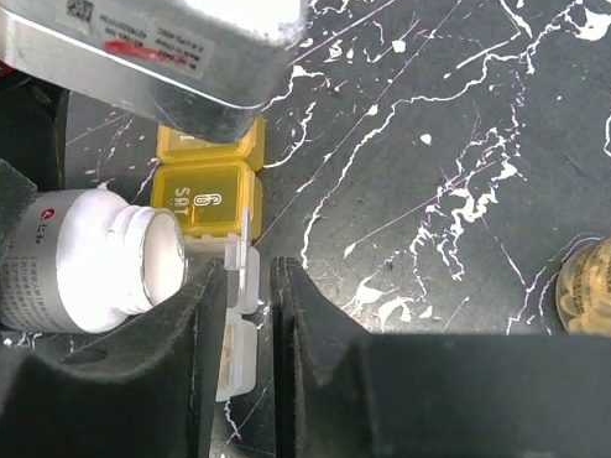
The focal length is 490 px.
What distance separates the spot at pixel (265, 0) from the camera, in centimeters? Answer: Around 6.3 cm
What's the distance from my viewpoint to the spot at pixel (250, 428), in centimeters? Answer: Around 18.7 cm
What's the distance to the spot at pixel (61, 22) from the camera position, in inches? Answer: Around 2.3 in
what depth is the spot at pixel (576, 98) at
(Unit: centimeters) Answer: Around 22.2 cm
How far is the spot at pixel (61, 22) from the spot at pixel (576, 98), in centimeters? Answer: Around 22.5 cm
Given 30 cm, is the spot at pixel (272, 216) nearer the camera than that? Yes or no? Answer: Yes
